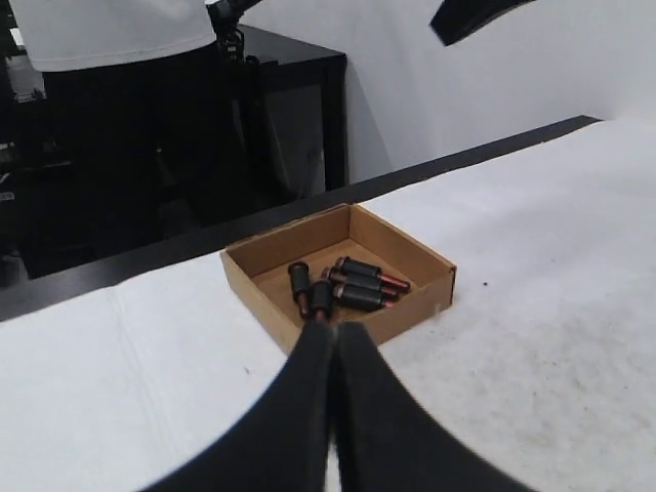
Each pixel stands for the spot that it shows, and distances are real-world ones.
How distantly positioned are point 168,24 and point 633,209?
2.959ft

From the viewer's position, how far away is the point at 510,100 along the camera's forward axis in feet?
3.330

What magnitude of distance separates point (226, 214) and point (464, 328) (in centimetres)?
94.1

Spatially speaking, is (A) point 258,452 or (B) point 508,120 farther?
(B) point 508,120

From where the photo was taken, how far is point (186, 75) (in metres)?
1.095

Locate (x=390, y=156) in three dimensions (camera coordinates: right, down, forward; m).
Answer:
(0.176, -0.195, 1.453)

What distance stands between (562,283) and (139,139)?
0.934 meters

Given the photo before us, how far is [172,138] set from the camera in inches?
45.73

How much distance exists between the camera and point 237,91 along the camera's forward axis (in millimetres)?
1367

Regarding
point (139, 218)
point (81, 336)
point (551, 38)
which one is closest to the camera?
point (81, 336)

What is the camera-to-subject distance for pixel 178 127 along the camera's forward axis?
1146 mm

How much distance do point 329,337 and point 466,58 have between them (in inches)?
42.75

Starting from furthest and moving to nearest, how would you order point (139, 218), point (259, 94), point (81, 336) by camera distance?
point (259, 94), point (139, 218), point (81, 336)

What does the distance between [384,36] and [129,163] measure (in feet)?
2.300

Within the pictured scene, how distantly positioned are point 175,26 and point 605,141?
832 mm

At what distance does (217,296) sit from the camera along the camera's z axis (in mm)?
481

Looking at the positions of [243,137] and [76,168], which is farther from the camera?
[243,137]

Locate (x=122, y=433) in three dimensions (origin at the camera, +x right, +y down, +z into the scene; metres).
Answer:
(-0.142, 0.144, 0.352)

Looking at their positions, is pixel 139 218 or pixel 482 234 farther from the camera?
pixel 139 218

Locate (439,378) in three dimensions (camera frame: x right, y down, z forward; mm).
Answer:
(82, 115, 377)

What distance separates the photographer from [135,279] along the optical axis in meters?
0.514

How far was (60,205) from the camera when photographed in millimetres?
1667

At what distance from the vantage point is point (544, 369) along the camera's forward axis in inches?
14.92
